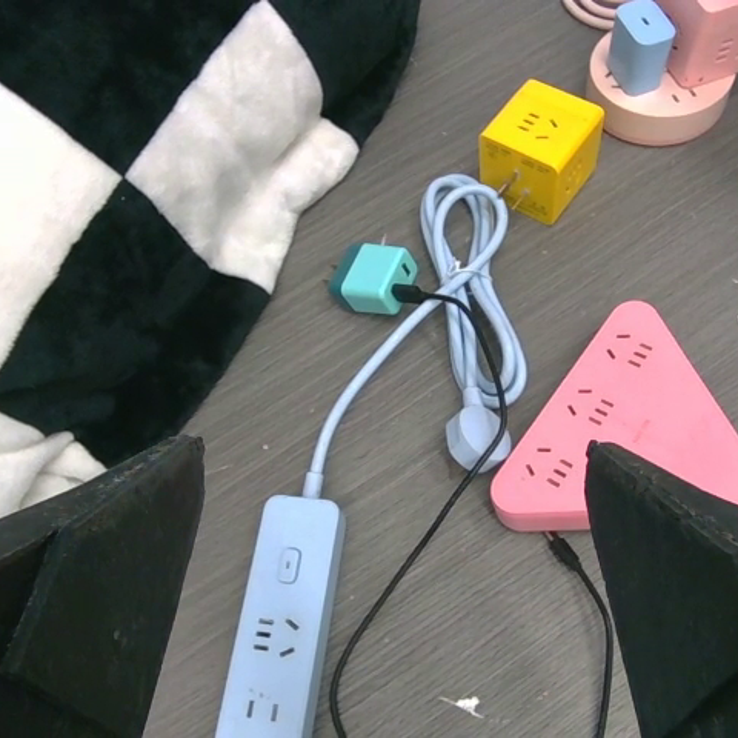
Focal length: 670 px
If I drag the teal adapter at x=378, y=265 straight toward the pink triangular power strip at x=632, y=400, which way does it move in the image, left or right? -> right
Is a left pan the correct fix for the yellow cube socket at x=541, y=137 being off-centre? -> no
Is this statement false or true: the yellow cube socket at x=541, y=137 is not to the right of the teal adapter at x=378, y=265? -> false
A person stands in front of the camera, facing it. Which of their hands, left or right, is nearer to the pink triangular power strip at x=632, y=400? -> left
